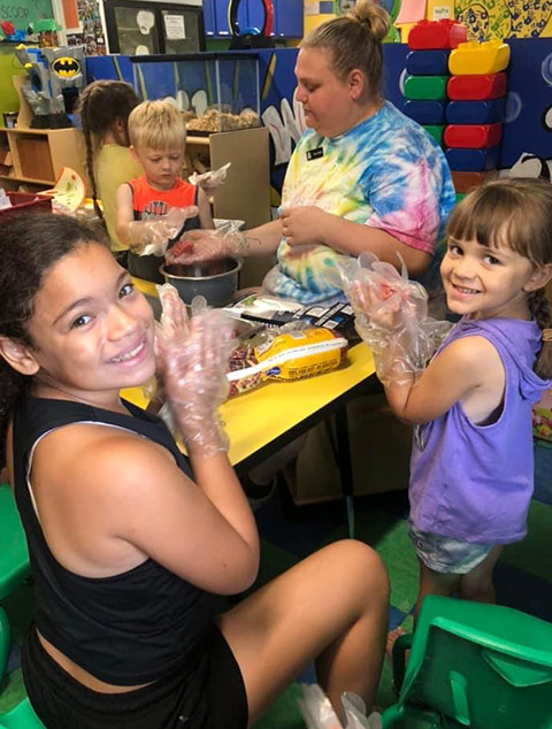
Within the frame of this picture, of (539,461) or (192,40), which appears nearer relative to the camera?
(539,461)

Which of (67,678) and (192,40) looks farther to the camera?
(192,40)

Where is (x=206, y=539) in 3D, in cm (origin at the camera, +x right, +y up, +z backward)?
(-9, -23, -76)

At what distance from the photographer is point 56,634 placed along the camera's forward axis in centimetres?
84

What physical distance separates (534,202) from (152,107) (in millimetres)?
1495

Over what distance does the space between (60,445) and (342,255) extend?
3.27 ft

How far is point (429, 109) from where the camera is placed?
2.54 meters

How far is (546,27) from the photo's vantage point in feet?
11.4

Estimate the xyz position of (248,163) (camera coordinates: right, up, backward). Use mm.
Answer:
(-143, 1063, -3115)

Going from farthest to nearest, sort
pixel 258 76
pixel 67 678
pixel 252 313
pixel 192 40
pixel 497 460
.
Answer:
pixel 192 40 → pixel 258 76 → pixel 252 313 → pixel 497 460 → pixel 67 678

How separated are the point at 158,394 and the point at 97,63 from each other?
11.7 feet

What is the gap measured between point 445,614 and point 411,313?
570 mm

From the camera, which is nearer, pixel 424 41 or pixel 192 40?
pixel 424 41

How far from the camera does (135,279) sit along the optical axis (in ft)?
6.21

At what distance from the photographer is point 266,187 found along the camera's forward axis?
3.26 metres

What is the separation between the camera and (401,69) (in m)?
2.70

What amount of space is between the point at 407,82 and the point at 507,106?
17.3 inches

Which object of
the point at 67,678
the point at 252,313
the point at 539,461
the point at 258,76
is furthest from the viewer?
the point at 258,76

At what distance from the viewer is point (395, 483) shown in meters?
1.88

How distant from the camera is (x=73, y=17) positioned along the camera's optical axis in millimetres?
4418

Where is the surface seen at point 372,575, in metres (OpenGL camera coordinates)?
(0.17, -0.37, -1.03)

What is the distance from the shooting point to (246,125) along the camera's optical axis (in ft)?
10.2

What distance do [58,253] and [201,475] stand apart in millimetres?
389
